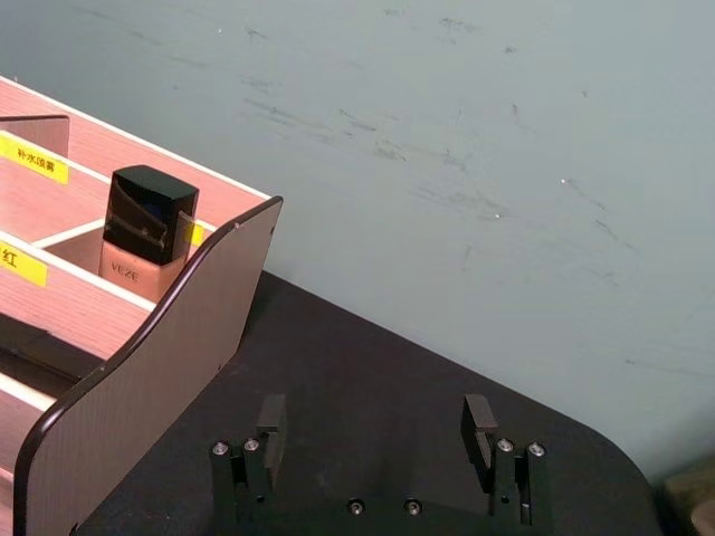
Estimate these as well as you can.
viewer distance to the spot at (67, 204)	26.8 cm
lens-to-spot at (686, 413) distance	43.0 cm
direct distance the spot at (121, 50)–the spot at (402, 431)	46.5 cm
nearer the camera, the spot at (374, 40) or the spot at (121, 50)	the spot at (374, 40)
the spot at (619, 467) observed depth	40.0 cm
